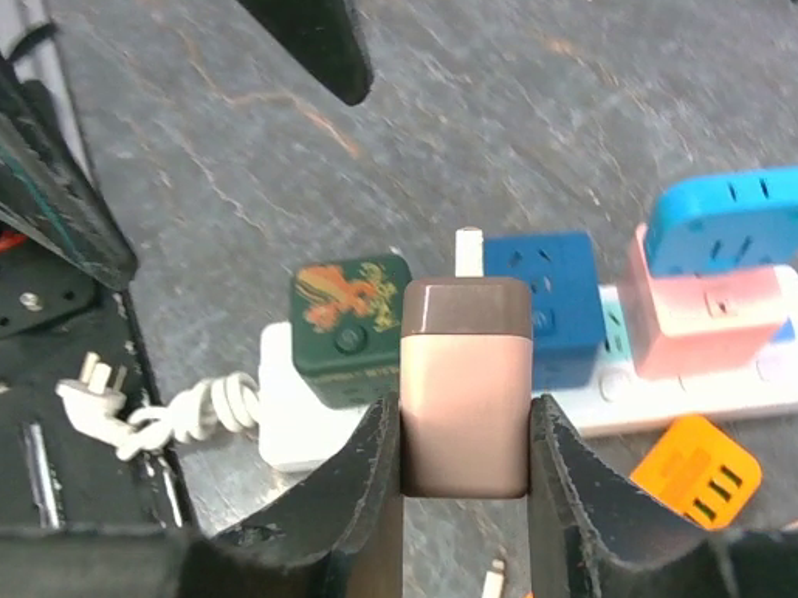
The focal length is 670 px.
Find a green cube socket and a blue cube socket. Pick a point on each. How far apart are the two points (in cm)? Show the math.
Green cube socket: pixel (347, 292), depth: about 30.9 cm
Blue cube socket: pixel (735, 220), depth: about 25.9 cm
Offset in the image plane: about 16.2 cm
Depth offset = 30.9 - 25.9 = 5.0 cm
Straight-line distance = sqrt(offset in the image plane^2 + depth offset^2) = sqrt(16.2^2 + 5.0^2) = 17.0 cm
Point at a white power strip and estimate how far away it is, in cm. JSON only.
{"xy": [780, 384], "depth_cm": 34.6}
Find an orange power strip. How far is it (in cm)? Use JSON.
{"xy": [698, 470], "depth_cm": 32.9}
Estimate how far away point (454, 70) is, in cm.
47.7
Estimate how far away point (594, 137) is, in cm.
44.9
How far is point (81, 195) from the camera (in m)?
0.133
